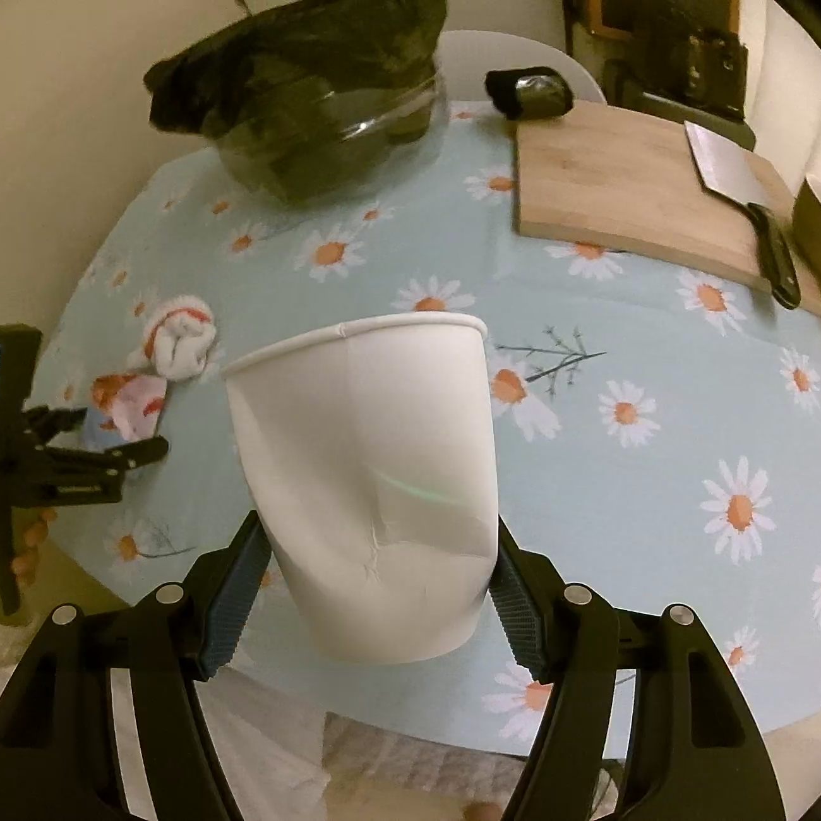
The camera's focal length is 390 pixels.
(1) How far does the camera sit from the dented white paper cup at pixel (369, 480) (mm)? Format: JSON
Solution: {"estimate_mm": 84}
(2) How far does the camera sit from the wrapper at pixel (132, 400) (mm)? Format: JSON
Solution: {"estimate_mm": 270}
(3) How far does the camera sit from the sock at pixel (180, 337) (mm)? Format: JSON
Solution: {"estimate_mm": 263}
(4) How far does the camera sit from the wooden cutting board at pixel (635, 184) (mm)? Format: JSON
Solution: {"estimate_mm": 221}
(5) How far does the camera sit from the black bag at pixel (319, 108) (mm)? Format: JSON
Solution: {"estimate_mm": 206}
